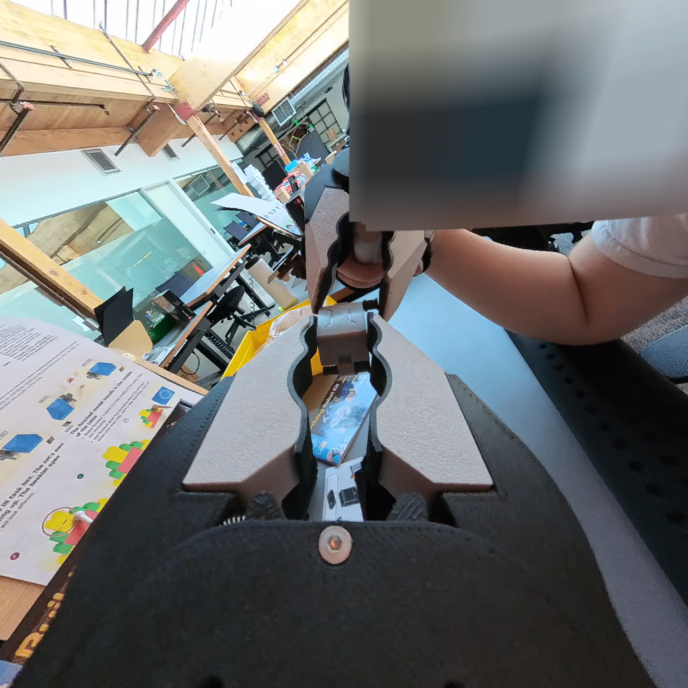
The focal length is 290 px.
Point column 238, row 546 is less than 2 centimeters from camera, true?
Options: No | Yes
No

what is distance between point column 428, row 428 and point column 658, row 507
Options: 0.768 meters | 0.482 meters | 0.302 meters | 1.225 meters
0.302 meters

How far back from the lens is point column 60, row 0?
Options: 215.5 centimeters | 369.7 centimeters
369.7 centimeters

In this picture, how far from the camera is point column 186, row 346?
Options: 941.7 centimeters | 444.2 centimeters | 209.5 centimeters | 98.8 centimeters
209.5 centimeters

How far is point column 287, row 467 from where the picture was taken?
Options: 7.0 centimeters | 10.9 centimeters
7.0 centimeters

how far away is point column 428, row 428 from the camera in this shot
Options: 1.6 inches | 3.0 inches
3.0 inches

